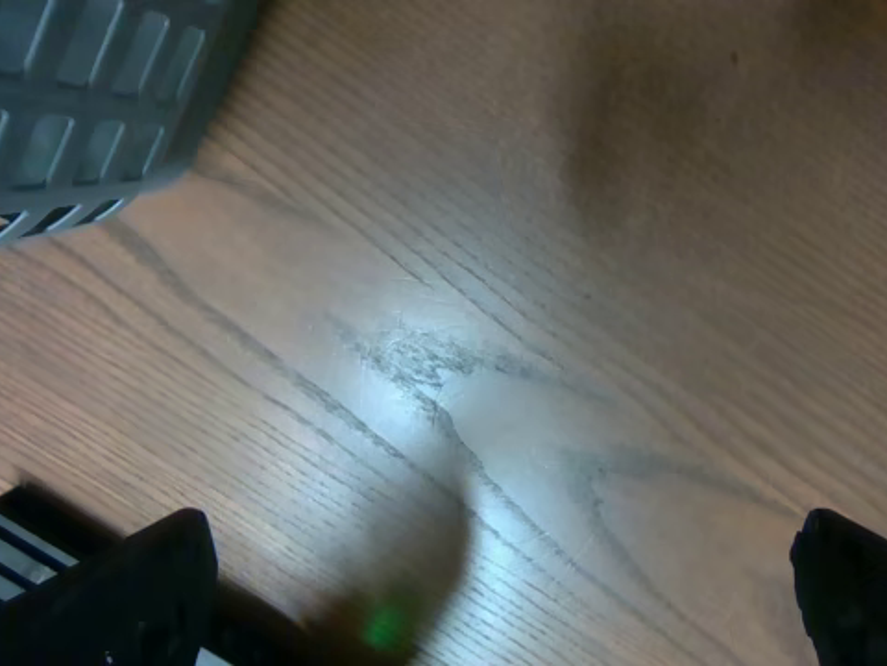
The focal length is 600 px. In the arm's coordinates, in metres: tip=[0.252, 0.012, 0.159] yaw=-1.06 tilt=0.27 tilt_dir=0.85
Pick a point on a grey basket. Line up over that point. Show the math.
Grey basket: pixel (63, 89)
Going straight down, the gripper lands at: (531, 335)
Gap right in the picture: about -0.122 m
Gap up in the picture: about 0.082 m
Picture right, in the arm's axes = (cos(yaw), sin(yaw)) = (cos(-1.06), sin(-1.06)) = (0.489, -0.872)
Picture up, in the arm's axes = (-sin(yaw), cos(yaw)) = (0.872, 0.489)
Move = gap right * picture right + gap up * picture up = -0.122 * (0.489, -0.872) + 0.082 * (0.872, 0.489) = (0.012, 0.146) m
Target = tip + move = (0.252, 0.012) + (0.012, 0.146) = (0.264, 0.158) m
Distance to move = sqrt(0.012^2 + 0.146^2) = 0.146 m
Already lined up (within 0.02 m)? 0.146 >= 0.02, so no
